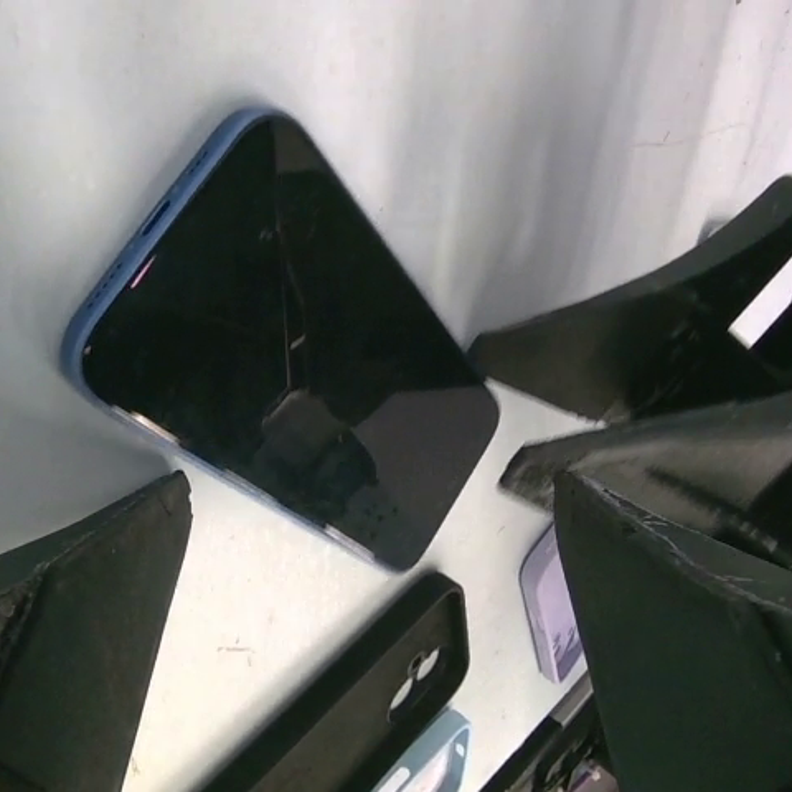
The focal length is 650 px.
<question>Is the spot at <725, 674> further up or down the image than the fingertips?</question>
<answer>down</answer>
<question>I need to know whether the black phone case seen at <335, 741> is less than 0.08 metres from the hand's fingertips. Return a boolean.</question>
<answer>false</answer>
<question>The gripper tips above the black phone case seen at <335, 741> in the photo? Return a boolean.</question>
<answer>true</answer>
